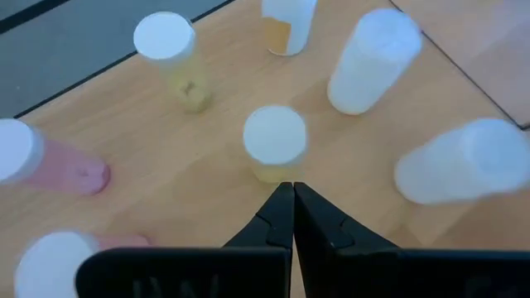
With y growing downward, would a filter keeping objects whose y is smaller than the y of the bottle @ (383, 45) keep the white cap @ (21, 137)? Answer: no
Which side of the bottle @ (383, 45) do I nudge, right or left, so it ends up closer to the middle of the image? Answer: right
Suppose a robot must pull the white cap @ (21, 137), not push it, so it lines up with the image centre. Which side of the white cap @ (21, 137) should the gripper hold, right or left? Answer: right
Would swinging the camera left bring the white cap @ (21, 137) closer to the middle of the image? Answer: yes
